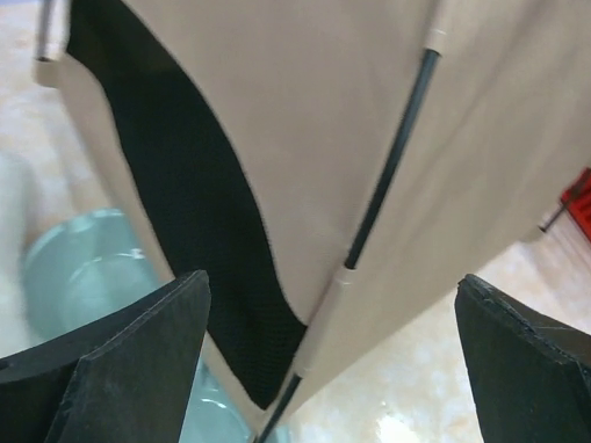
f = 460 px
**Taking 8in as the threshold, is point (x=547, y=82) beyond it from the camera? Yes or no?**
Yes

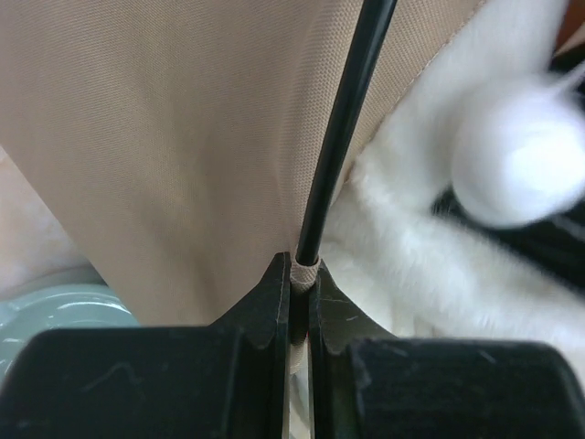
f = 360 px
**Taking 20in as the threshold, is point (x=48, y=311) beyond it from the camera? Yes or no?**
No

